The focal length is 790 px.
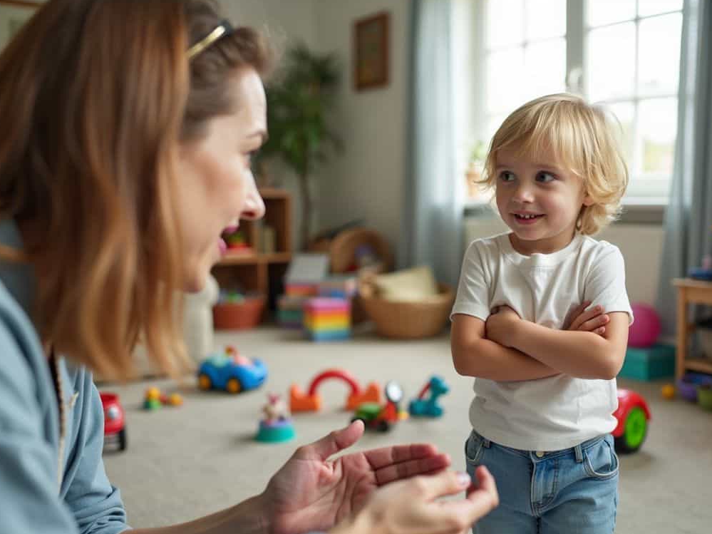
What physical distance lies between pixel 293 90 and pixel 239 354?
83.7 inches

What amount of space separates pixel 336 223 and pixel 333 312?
158cm

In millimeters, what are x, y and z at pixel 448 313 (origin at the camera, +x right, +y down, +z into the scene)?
(544, 272, 4599)

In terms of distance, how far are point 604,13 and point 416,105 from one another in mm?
1374

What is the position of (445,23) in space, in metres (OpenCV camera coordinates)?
(0.54, -1.48, 4.77)

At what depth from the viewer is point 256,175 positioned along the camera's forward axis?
566 centimetres

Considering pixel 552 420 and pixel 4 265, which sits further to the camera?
pixel 552 420

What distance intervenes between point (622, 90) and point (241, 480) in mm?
2761

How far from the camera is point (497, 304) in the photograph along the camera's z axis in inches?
50.8

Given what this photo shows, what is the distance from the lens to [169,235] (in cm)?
73

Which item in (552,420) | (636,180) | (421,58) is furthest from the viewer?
(421,58)

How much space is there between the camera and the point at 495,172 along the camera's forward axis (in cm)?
134

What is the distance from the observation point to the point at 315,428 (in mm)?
2744

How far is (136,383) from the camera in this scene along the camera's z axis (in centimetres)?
345

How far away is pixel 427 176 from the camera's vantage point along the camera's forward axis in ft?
16.1

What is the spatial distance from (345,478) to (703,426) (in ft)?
6.70

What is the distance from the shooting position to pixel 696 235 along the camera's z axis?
325 cm

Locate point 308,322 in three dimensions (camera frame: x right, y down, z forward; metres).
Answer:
(-0.27, 0.32, 4.54)

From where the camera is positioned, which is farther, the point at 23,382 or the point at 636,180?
the point at 636,180

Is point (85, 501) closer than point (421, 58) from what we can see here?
Yes

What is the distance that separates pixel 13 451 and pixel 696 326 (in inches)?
119

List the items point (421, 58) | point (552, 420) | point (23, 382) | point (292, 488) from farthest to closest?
point (421, 58), point (552, 420), point (292, 488), point (23, 382)

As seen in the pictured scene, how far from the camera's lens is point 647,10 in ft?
12.1
